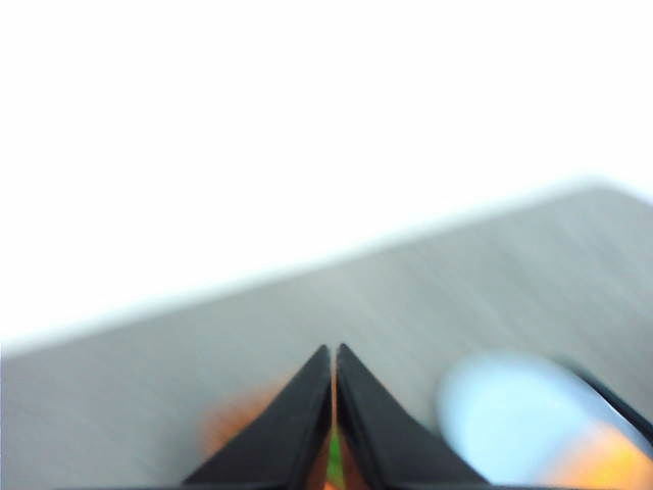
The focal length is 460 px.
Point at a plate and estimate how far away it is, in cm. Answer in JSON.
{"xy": [510, 413], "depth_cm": 55.9}
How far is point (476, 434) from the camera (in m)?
0.537
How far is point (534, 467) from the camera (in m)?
0.504
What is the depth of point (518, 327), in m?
0.689
